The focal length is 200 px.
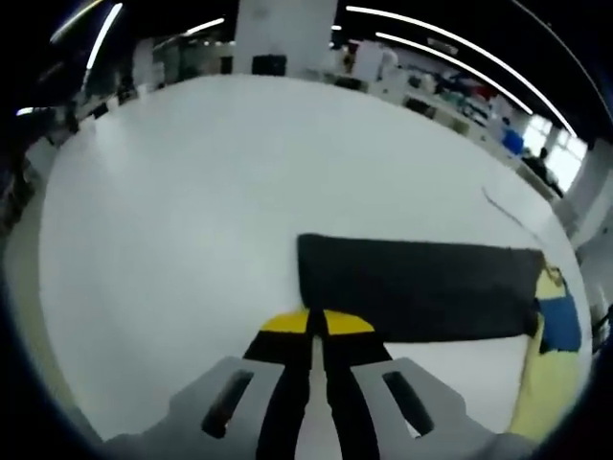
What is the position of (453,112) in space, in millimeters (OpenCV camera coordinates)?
(1546, -1261, 1612)

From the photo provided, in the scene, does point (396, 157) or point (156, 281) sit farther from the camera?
point (396, 157)

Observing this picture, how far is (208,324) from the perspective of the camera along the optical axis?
0.115 metres

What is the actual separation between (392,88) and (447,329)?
86.06 inches

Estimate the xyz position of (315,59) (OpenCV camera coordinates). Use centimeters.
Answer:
(1.1, -189.2, 175.6)

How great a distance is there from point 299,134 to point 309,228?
0.730 feet

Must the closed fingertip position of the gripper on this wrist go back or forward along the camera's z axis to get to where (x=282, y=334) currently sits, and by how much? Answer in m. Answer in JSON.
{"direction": "back", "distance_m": 0.040}

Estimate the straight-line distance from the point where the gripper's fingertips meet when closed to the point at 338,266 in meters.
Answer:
0.046

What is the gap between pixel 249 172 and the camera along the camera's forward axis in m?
0.236

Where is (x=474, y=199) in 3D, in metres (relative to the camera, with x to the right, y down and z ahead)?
(0.292, -0.048, 0.285)

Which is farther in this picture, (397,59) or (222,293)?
(397,59)

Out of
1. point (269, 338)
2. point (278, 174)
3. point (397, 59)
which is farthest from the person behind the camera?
point (397, 59)

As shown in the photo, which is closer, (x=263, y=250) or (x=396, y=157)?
(x=263, y=250)

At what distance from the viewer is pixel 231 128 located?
33.5 centimetres

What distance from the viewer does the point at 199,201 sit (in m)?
0.193

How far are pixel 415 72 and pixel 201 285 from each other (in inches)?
261.23

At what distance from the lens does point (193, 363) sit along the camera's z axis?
0.093 meters

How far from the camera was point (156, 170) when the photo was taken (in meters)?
0.226

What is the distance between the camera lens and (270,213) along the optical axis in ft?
0.638

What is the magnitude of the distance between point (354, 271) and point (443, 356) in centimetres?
10.8

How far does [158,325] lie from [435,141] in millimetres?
674

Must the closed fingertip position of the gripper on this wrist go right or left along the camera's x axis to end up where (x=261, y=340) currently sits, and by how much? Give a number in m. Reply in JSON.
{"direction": "left", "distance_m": 0.021}

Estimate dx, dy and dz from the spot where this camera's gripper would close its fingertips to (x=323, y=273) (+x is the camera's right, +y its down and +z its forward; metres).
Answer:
(0.009, -0.014, 0.031)

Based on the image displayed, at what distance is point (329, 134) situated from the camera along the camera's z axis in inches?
13.91

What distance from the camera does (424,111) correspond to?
137.11 inches

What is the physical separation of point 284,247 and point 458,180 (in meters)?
0.362

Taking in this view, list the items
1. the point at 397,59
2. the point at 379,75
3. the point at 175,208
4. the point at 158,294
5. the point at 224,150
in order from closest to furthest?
the point at 158,294, the point at 175,208, the point at 224,150, the point at 379,75, the point at 397,59
